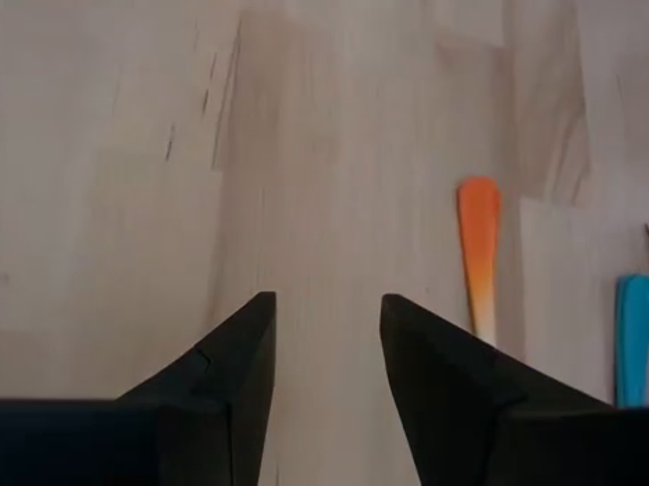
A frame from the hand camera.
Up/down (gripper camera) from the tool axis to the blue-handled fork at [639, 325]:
Down.
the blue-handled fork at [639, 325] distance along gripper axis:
9.5 cm.
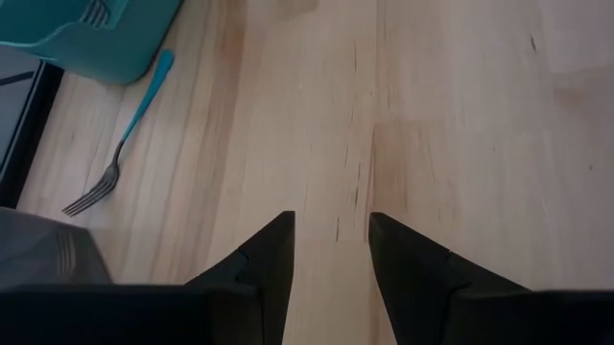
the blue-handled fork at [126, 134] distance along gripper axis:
18.3 cm.
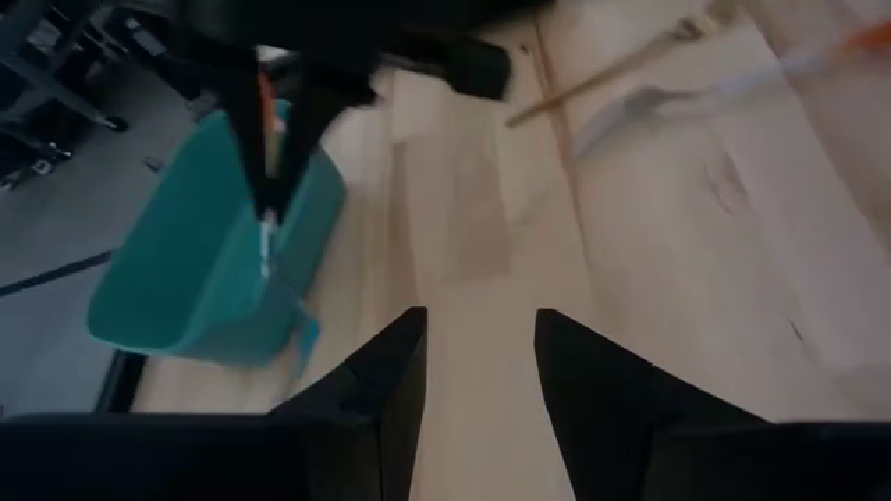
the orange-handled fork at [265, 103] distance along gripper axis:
8.5 cm.
